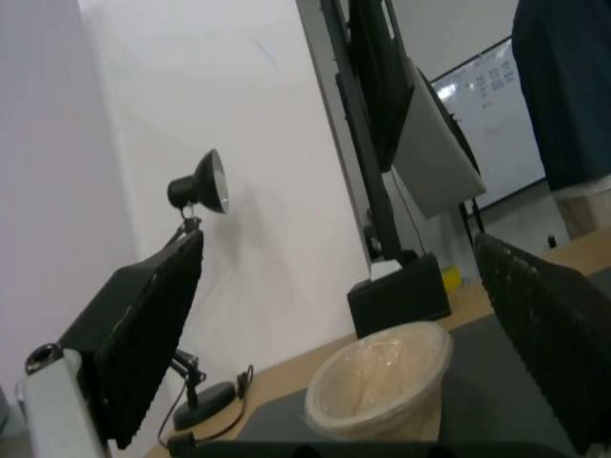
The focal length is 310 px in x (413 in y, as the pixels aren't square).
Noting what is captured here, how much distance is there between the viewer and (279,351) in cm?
91.5

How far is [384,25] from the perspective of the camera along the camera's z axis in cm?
78.4

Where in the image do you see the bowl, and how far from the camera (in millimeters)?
[379,381], 397 millimeters

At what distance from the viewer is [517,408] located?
0.993ft

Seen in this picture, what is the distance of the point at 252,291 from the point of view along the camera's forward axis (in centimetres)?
93.8

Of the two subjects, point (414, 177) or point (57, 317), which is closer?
point (57, 317)

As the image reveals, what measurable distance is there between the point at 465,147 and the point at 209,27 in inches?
57.60

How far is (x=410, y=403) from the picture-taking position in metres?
0.267

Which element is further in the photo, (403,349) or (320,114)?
(320,114)

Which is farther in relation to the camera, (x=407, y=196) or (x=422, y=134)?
(x=407, y=196)

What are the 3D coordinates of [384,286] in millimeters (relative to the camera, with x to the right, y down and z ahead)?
(175, 89, 673)

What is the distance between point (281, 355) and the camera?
91.3 centimetres

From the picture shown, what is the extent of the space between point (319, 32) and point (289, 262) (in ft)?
8.573

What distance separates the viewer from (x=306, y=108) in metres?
0.879

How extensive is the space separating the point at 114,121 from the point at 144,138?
0.137m

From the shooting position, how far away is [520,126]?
233.3 centimetres

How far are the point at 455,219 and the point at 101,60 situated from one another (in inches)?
104.58

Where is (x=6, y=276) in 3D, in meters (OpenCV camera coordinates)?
(-0.756, 0.083, 0.770)
